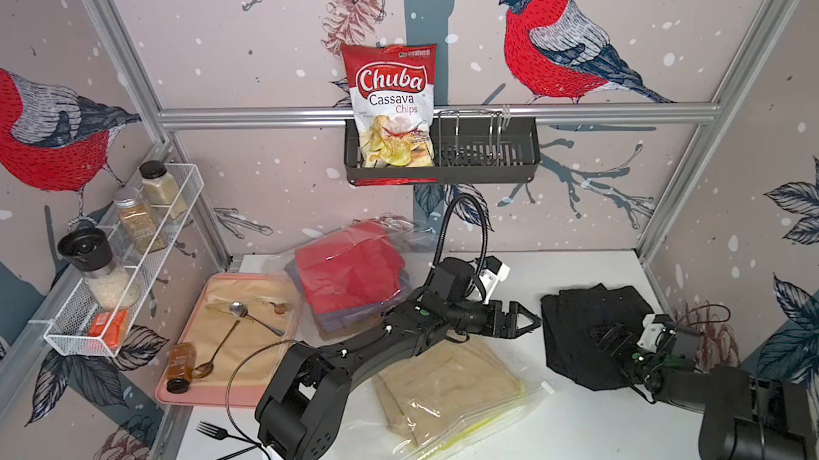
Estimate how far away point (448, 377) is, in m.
0.875
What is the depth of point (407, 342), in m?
0.647
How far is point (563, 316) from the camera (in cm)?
105.3
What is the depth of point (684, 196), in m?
1.095
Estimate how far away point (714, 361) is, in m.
1.005
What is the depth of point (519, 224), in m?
1.225
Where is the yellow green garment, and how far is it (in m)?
(484, 420), 0.875 m
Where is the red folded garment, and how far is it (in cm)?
(360, 266), 106.6 cm
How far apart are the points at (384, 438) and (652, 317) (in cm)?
61.0
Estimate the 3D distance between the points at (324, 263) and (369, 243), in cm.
12.1
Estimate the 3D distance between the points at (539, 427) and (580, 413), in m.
0.102
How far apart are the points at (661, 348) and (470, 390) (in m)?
0.361
